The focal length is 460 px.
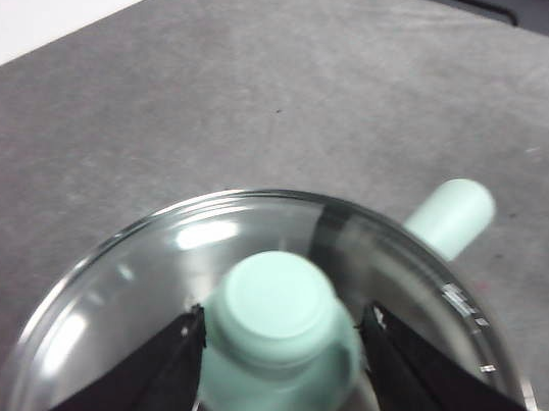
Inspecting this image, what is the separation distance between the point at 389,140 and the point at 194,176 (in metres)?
0.194

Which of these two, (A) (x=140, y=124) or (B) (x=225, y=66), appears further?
(B) (x=225, y=66)

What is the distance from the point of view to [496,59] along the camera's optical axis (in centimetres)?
57.4

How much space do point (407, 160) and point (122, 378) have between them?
39.0 centimetres

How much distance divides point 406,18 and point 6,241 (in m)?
0.554

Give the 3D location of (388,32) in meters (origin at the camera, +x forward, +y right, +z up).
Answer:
(0.609, 0.150, 0.228)

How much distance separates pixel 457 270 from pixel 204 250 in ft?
0.332

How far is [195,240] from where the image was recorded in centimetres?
19.2

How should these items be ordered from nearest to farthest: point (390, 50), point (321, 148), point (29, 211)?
1. point (29, 211)
2. point (321, 148)
3. point (390, 50)

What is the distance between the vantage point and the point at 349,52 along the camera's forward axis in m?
0.569

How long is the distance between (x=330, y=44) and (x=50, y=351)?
0.515 meters

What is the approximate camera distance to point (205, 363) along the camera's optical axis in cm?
11.9

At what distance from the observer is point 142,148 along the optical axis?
43.1 centimetres

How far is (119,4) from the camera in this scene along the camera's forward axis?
0.614 metres

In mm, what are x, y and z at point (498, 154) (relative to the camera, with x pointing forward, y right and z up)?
(448, 218, 50)

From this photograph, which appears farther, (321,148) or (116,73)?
(116,73)

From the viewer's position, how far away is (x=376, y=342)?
107 millimetres

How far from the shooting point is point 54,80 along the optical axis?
0.500 meters

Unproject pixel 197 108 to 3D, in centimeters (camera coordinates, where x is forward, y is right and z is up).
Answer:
(47.8, -7.9, 9.9)

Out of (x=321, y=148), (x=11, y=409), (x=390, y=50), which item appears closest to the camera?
(x=11, y=409)

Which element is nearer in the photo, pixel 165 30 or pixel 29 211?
pixel 29 211

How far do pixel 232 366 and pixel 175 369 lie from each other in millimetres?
23

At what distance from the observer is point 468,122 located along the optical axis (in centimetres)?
48.2
